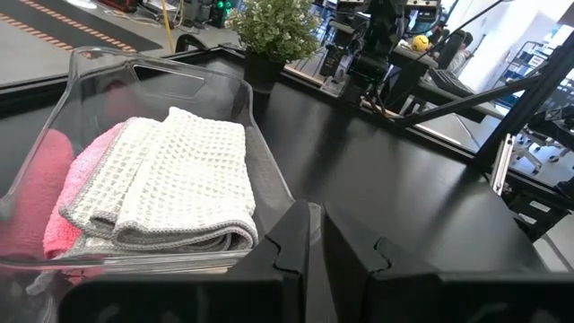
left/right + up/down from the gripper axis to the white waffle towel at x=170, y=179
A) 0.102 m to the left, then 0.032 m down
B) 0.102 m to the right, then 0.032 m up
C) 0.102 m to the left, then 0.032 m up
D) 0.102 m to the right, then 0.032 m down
A) 0.102 m to the left, then 0.032 m down
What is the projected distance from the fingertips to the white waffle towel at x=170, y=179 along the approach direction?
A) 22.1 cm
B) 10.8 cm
B) 10.8 cm
